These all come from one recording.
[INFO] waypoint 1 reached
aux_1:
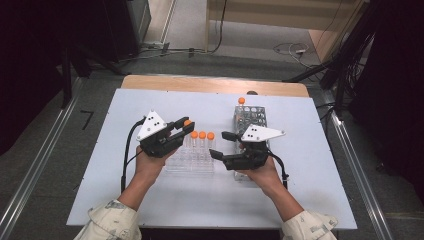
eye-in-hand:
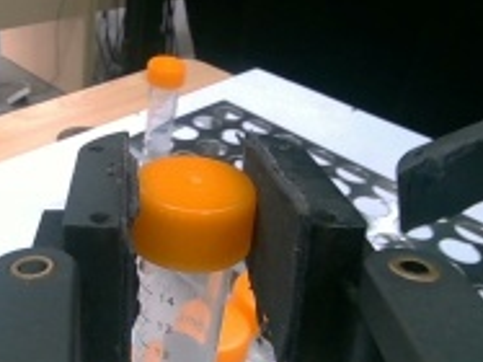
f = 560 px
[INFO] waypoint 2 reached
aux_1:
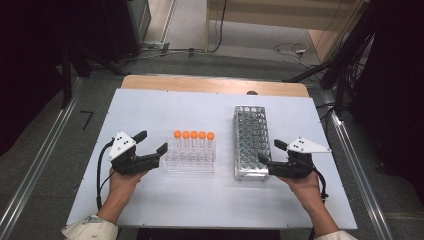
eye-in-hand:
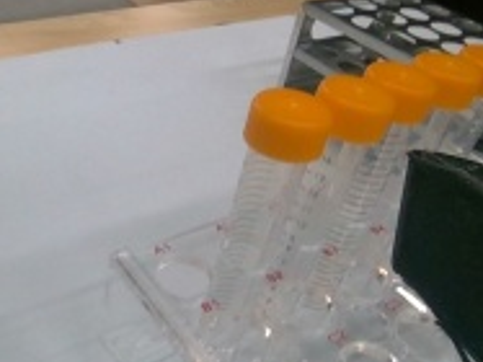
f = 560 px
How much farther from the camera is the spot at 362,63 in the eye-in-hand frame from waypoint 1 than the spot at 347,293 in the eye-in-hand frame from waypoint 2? 1.09 metres
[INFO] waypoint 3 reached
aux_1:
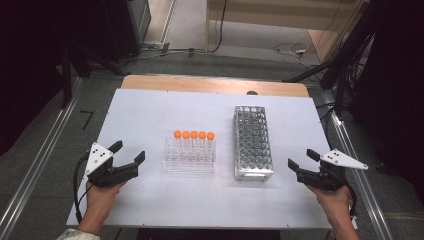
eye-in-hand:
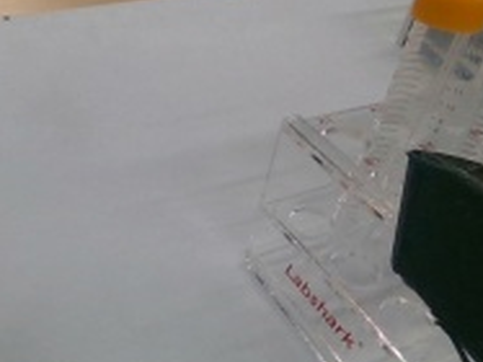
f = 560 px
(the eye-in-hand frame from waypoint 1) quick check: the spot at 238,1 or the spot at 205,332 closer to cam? the spot at 205,332
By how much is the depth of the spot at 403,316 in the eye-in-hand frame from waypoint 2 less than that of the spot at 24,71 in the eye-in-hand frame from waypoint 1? 2.01 metres
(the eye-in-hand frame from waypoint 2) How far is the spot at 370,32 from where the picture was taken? 0.35 metres
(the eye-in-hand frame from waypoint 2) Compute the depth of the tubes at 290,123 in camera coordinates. 0.14 metres
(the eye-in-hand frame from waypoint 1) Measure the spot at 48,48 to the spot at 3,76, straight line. 0.32 metres
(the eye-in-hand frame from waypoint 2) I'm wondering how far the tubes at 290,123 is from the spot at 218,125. 0.23 metres
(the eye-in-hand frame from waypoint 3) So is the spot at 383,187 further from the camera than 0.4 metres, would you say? no
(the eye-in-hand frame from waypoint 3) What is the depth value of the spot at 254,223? 0.26 metres
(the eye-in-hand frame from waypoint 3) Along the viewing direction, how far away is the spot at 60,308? 0.20 metres
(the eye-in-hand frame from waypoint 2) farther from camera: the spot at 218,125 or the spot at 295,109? the spot at 218,125
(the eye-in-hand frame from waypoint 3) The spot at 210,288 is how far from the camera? 0.23 metres
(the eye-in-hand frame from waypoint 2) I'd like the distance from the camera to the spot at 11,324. 0.21 metres
